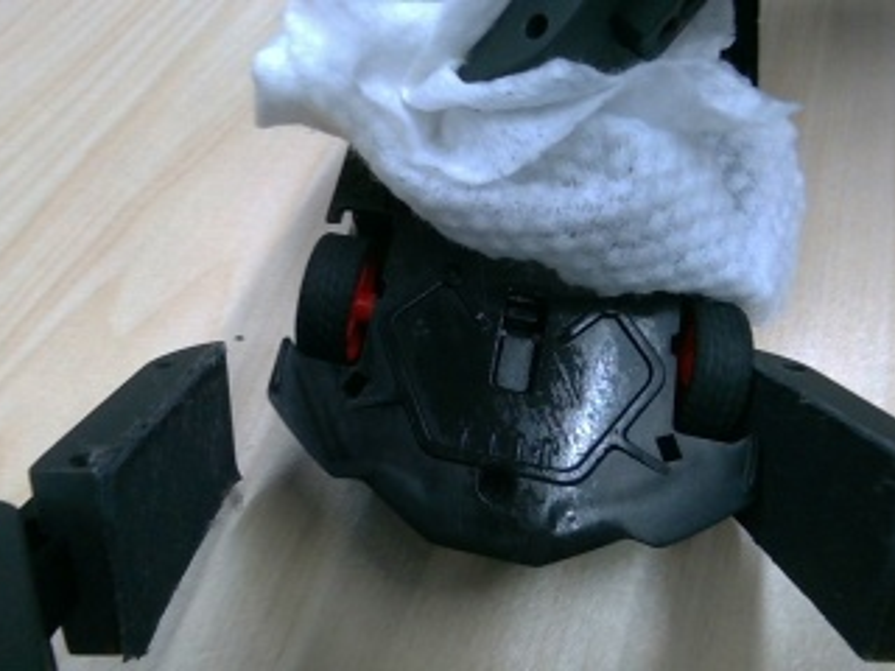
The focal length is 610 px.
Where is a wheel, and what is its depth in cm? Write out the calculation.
Location: (711, 342)
Opposite edges: (714, 303), (714, 437)
Size in the image = 437 − 303 = 134 px
True size ≈ 1.7 cm
Distance = focal length × true size ÷ size in the image = 610 × 1.7 ÷ 134 = 7.7 cm
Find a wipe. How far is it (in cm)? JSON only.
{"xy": [616, 174], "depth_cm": 7.9}
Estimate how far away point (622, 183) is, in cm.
7.9
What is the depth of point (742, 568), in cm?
9.5
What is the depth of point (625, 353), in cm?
7.8
